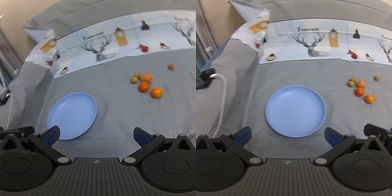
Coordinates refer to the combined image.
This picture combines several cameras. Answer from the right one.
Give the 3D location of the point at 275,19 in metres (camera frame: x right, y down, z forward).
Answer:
(-0.099, -0.438, 0.506)

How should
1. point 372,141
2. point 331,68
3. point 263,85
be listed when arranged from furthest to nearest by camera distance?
point 331,68 > point 263,85 > point 372,141

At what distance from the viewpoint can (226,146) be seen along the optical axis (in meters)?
0.07

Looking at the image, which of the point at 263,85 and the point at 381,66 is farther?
the point at 381,66

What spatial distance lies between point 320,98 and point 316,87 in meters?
0.08

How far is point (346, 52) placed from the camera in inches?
22.38

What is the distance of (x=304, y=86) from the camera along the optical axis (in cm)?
40.4

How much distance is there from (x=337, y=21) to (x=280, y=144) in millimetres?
680

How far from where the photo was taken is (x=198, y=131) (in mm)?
176

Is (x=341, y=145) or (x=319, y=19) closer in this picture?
(x=341, y=145)

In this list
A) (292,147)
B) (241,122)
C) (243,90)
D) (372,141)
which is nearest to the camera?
(372,141)

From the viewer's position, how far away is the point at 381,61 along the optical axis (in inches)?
21.03

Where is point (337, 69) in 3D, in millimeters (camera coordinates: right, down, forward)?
(208, -138, 492)

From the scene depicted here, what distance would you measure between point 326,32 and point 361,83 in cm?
37.0

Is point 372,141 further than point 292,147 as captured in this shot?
No

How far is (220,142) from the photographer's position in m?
0.08

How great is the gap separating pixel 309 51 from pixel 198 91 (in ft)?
1.82

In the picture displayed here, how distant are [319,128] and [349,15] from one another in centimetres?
64.8

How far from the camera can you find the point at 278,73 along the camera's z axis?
19.27 inches

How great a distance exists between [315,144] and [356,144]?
0.781 feet

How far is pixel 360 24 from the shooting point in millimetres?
491

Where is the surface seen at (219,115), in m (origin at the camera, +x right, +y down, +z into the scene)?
(-0.182, 0.042, 0.232)

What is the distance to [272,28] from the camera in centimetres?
53.9
